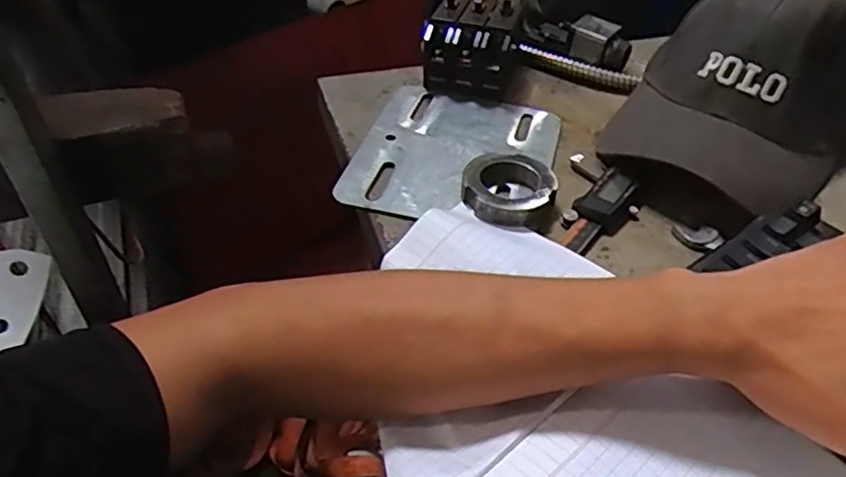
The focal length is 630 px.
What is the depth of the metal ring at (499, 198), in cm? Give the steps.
Endpoints: (461, 188), (558, 188)
Real size ≈ 6.9 cm
Apparent size = 558 − 461 = 97 px
Distance from the camera = focal length × real size / apparent size = 630 × 6.9 / 97 = 44.8 cm
